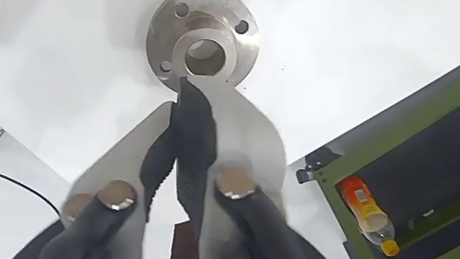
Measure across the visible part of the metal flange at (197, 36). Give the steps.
Actual size: about 5.6 cm
Edges: (145, 41), (258, 31)
Size in pixels = sqrt((258 - 145)^2 + (41 - 31)^2) = 113 px
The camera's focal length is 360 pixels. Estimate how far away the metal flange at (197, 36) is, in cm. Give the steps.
Depth = focal length * actual size / size in pixels = 360 * 5.6 / 113 = 17.8 cm
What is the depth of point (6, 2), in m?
0.175
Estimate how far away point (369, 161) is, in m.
0.879
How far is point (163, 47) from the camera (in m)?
0.176
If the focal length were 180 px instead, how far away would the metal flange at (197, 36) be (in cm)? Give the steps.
Depth = focal length * actual size / size in pixels = 180 * 5.6 / 113 = 8.9 cm
